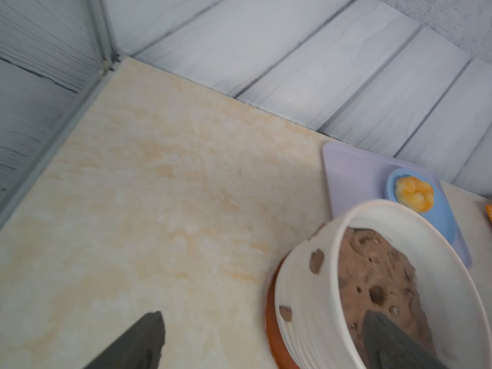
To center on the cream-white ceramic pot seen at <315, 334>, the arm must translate right.
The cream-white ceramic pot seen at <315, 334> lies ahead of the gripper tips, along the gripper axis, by 0.06 metres.
